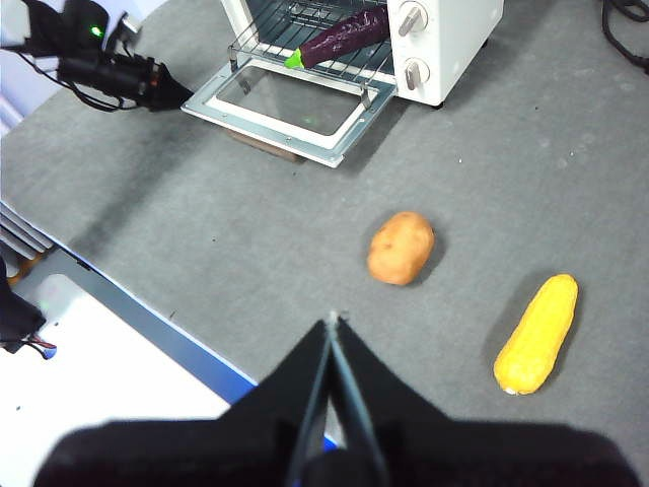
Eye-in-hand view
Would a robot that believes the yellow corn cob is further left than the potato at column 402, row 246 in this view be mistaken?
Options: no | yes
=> yes
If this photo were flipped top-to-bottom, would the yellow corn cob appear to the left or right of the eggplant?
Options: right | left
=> right
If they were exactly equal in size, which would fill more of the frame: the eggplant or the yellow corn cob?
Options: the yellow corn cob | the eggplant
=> the yellow corn cob
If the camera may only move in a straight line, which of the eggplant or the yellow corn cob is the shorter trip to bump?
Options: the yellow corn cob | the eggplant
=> the yellow corn cob
